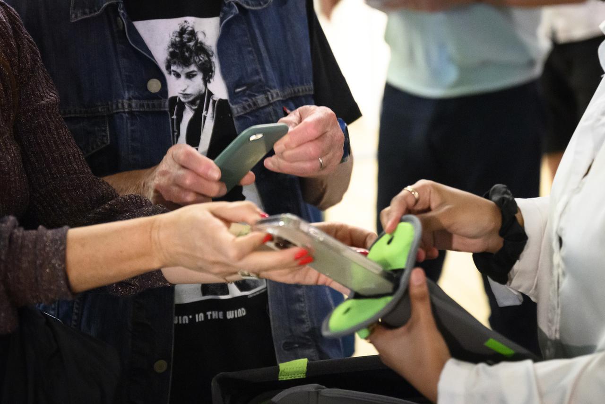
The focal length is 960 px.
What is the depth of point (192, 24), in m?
1.23
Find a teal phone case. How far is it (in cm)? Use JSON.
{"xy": [247, 151], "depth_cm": 113.0}
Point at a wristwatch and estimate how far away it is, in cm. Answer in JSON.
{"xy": [346, 141], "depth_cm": 126.0}
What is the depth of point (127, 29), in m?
1.20
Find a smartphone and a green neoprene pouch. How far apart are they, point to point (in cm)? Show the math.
Smartphone: pixel (328, 254), depth ≈ 94.9 cm
Green neoprene pouch: pixel (389, 261), depth ≈ 99.3 cm
Gap across the image ≈ 6.5 cm
Depth gap = 99.3 - 94.9 = 4.4 cm
Straight-line distance = sqrt(gap across the image^2 + depth gap^2) = sqrt(6.5^2 + 4.4^2) = 7.8 cm
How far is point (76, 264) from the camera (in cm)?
95.7
